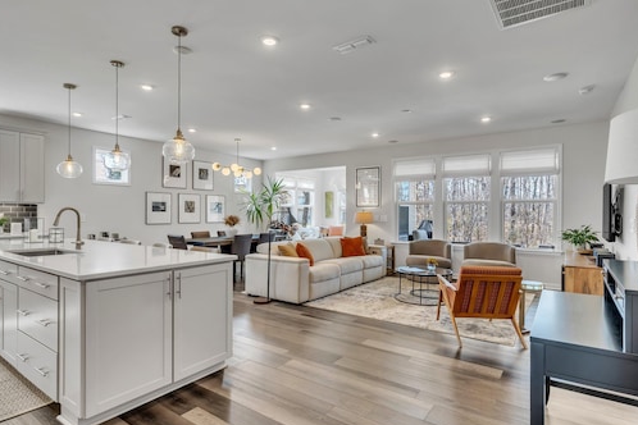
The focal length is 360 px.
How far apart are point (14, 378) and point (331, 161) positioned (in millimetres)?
7323

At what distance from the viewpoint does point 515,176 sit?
267 inches

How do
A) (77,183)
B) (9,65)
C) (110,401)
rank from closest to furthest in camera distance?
1. (110,401)
2. (9,65)
3. (77,183)

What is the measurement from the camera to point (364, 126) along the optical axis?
20.9ft

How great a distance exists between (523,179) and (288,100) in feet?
15.3

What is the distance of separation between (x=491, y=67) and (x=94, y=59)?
399 cm

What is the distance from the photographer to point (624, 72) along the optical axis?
3932mm

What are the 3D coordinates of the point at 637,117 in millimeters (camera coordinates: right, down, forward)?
(1169, -349, 1348)

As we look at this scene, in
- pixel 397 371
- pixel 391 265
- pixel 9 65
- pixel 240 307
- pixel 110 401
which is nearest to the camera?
pixel 110 401

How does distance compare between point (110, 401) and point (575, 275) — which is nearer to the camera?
point (110, 401)

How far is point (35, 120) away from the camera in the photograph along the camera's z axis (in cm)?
589

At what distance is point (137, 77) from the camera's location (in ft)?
13.3

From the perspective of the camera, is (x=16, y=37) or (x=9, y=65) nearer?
(x=16, y=37)

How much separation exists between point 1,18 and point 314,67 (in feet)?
8.55

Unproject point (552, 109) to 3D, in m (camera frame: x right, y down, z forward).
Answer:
(3.39, -1.49, 5.31)

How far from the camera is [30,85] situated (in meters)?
4.28

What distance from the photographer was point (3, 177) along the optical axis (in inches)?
209

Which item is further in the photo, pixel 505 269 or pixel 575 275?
pixel 575 275

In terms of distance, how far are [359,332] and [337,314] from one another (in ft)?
2.41

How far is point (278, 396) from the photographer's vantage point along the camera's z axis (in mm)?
2535

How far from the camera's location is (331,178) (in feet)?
41.4

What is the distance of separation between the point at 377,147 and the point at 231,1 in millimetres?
6028

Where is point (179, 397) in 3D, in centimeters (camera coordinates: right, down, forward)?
(-99, 132, 253)
